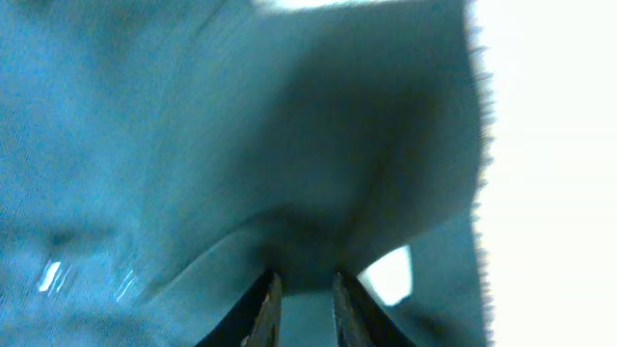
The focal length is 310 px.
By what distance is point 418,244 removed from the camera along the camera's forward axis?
0.107 meters

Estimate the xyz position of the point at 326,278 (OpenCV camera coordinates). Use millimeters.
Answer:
(7, 36, 108)

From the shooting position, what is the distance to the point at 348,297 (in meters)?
0.074

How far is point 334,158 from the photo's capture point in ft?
0.329

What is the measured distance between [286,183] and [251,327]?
0.049m

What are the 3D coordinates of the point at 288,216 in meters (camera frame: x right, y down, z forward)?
(-0.006, 0.015, 0.104)

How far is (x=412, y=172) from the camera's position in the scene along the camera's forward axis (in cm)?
10.2

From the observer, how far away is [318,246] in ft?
0.347

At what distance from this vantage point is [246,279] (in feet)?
0.361

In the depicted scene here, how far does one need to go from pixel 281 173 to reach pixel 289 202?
10 mm

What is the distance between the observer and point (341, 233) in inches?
4.14

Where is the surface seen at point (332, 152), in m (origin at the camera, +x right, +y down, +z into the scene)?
(0.008, -0.006, 0.100)

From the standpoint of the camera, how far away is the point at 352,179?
0.334ft

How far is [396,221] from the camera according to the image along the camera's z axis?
10.5 cm
